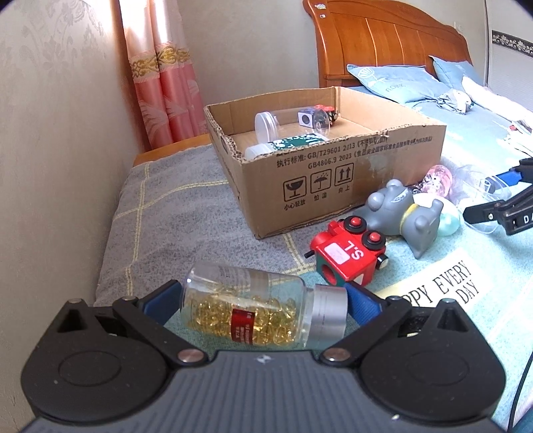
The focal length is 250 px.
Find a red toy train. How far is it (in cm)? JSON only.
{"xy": [348, 251], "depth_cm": 16.5}
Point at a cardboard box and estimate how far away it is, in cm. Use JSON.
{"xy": [382, 140], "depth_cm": 19.9}
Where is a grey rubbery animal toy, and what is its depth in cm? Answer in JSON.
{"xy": [389, 211], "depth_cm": 18.5}
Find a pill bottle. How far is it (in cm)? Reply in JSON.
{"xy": [245, 305], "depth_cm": 11.4}
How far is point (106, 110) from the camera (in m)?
0.350
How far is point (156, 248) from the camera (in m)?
0.223
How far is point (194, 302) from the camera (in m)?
0.115
